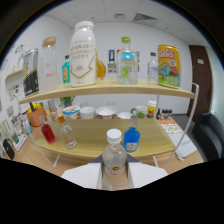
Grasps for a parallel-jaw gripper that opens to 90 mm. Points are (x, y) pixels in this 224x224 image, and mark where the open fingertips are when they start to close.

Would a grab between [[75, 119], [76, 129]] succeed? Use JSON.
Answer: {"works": false, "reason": "misses"}

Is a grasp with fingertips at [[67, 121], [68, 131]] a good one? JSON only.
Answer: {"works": true}

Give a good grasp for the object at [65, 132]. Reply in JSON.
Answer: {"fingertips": [[57, 130], [71, 125]]}

